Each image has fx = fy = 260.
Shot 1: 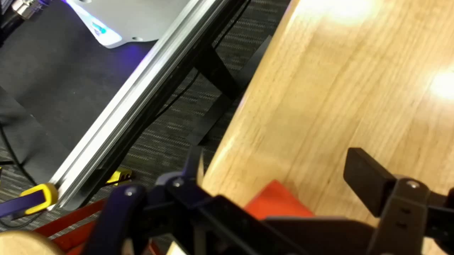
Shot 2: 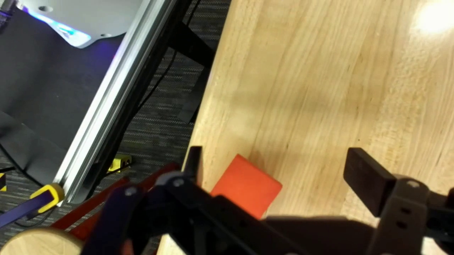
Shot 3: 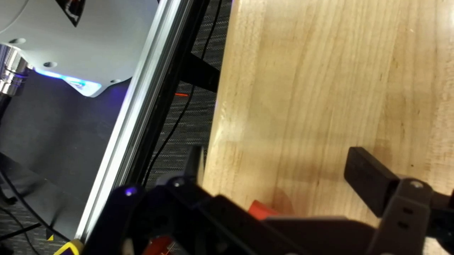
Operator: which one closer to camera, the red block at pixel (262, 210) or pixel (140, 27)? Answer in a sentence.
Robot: Of the red block at pixel (262, 210) and pixel (140, 27), the shallower in depth is the red block at pixel (262, 210).
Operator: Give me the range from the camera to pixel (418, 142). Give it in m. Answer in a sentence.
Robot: Looking through the camera, pixel (418, 142) is about 0.150 m away.
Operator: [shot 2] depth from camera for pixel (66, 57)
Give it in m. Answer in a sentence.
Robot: From where the picture was taken, pixel (66, 57) is about 0.361 m away.
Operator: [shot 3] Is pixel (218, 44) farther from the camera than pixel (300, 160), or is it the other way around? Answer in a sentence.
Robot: Seen from the camera, of pixel (218, 44) and pixel (300, 160) the further one is pixel (218, 44).
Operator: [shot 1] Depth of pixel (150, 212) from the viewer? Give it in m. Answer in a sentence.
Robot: Pixel (150, 212) appears at a camera distance of 0.107 m.
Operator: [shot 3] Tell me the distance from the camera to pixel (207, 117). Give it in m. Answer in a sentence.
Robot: In camera coordinates, pixel (207, 117) has a depth of 1.307 m.
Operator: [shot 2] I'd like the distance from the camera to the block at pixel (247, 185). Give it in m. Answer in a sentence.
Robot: The depth of the block at pixel (247, 185) is 0.174 m.
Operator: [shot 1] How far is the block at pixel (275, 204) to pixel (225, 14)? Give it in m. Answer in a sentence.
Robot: The actual distance between the block at pixel (275, 204) and pixel (225, 14) is close to 0.270 m.
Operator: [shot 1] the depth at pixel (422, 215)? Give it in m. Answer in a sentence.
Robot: The camera's distance to pixel (422, 215) comes out to 0.088 m.
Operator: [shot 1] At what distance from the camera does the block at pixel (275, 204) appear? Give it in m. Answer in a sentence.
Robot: The z-distance from the camera to the block at pixel (275, 204) is 0.143 m.
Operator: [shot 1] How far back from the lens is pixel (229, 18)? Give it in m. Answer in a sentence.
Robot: Judging by eye, pixel (229, 18) is 0.345 m from the camera.
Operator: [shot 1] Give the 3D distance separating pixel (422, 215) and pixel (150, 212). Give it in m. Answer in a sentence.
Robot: The distance separating pixel (422, 215) and pixel (150, 212) is roughly 0.100 m.
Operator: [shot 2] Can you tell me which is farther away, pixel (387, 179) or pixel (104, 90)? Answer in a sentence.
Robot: Comparing pixel (387, 179) with pixel (104, 90), the object at greater depth is pixel (104, 90).
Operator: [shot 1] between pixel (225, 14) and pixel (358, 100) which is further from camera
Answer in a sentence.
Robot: Of pixel (225, 14) and pixel (358, 100), the one with the larger depth is pixel (225, 14).
